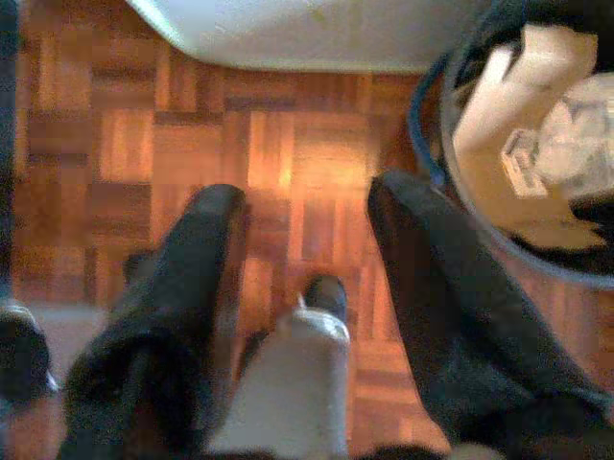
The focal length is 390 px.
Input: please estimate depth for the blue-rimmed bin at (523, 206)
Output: 454 millimeters
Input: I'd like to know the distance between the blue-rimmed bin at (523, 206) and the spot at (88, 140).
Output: 684 millimeters
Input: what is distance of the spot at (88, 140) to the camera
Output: 675 millimeters
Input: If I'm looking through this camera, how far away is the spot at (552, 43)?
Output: 394 millimeters
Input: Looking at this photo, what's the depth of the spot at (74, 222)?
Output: 680 millimeters
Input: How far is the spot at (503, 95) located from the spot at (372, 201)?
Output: 409 millimeters
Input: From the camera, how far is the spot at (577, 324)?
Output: 609 millimeters
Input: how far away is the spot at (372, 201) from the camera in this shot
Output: 102 millimeters
